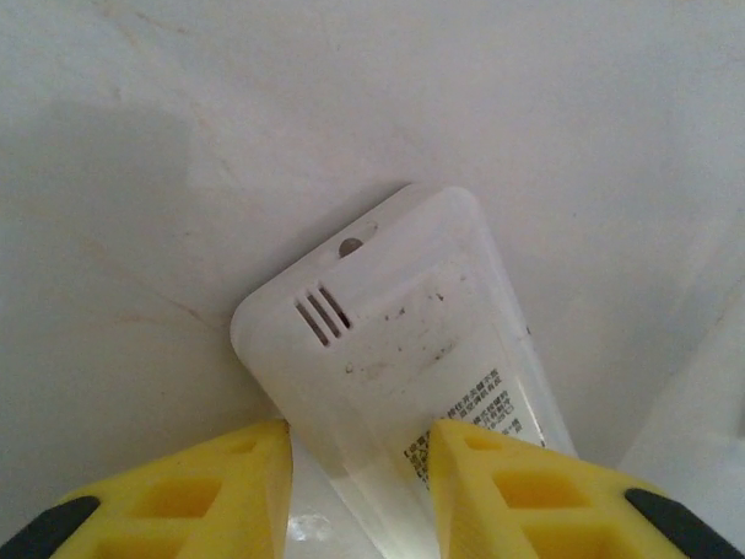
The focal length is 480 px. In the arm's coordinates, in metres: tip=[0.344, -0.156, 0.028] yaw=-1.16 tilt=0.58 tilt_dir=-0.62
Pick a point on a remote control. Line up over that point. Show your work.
Remote control: at (389, 338)
Where the gripper would land: (361, 443)
Error right in the picture ≈ 0.003 m
Error up in the picture ≈ 0.022 m
Picture right, in the arm's axes = (cos(yaw), sin(yaw)) = (cos(-1.16), sin(-1.16)) = (0.399, -0.917)
Picture up, in the arm's axes = (-sin(yaw), cos(yaw)) = (0.917, 0.399)
Move = error right × picture right + error up × picture up = 0.003 × (0.399, -0.917) + 0.022 × (0.917, 0.399) = (0.021, 0.006) m
New position = tip + move = (0.344, -0.156) + (0.021, 0.006) = (0.365, -0.150) m
Distance to move = √(0.021² + 0.006²) = 0.022 m
Lined up before the move (within 0.02 m)? 0.022 ≥ 0.02, so no
